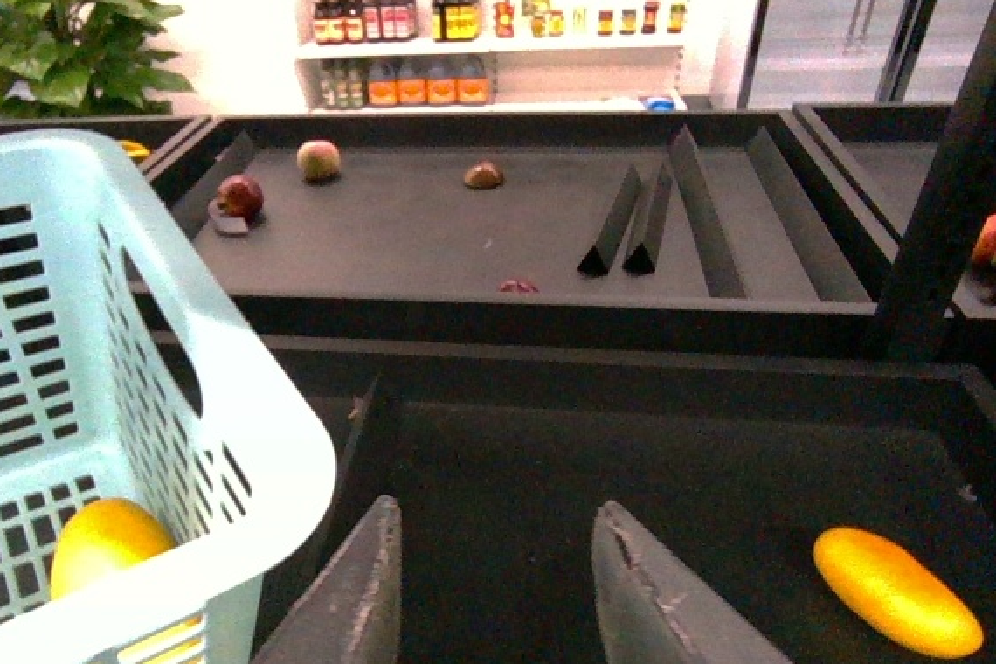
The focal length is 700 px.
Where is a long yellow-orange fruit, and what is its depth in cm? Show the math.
Pixel: (897, 591)
Edges: (870, 625), (922, 564)
Span in pixels = sqrt((922 - 870)^2 + (625 - 564)^2) = 80 px
Actual span ≈ 6.3 cm
Depth = focal length * actual span / span in pixels = 700 * 6.3 / 80 = 55.1 cm
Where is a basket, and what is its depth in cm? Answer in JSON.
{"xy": [254, 421], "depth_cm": 20.8}
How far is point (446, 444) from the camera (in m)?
0.754
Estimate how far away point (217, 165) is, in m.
1.385
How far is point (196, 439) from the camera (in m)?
0.273
